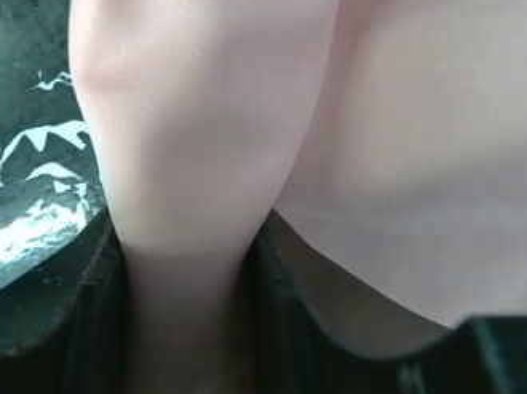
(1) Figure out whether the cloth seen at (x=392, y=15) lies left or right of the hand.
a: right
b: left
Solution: a
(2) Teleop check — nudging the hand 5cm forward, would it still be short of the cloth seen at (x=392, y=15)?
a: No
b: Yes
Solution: a
